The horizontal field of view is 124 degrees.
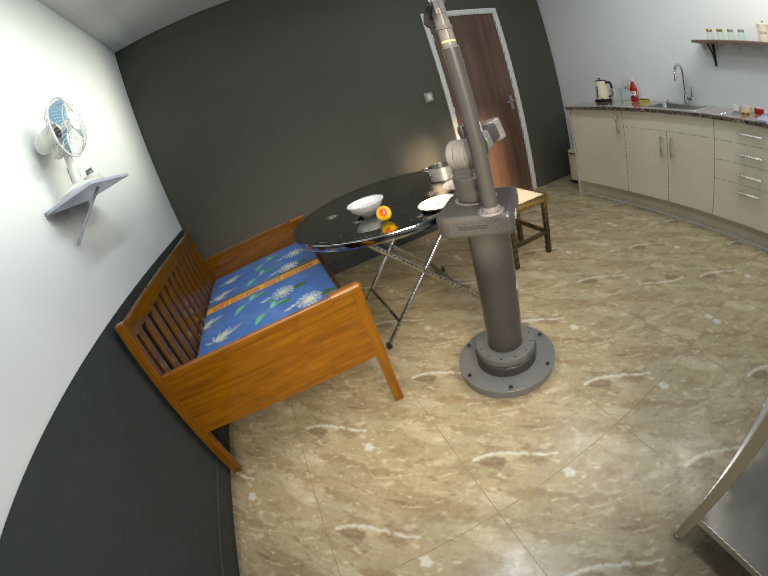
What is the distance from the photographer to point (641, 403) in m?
1.150

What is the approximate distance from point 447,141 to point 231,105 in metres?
1.936

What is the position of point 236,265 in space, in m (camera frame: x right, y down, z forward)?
(-1.199, -0.183, 2.707)

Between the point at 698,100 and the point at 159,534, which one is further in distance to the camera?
the point at 698,100

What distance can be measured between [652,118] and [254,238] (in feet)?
10.915

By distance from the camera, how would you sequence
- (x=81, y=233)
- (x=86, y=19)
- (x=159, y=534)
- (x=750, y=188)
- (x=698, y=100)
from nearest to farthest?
(x=159, y=534) → (x=81, y=233) → (x=86, y=19) → (x=750, y=188) → (x=698, y=100)

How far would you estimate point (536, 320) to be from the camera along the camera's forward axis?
6.024ft

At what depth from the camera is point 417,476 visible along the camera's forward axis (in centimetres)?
126.5

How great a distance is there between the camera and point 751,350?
1029mm

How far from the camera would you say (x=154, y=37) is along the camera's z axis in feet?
6.152

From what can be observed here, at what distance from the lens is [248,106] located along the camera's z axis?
239.7cm

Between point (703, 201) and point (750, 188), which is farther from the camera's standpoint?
point (703, 201)

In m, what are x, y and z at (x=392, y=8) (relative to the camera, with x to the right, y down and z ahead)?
(0.074, -2.448, 2.428)

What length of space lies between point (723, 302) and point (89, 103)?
3743mm

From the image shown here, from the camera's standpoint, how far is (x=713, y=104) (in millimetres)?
1713

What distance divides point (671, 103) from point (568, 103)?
55.10 inches

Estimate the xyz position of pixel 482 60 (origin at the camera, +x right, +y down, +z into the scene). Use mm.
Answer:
(963, -2225, 2878)

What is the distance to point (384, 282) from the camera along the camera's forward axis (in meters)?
2.769

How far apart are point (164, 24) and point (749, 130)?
13.927ft

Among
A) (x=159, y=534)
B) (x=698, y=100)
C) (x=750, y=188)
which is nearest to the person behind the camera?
(x=159, y=534)

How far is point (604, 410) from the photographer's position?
47.57 inches

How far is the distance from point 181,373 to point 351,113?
2.388 m

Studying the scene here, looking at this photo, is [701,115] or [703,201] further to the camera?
[703,201]
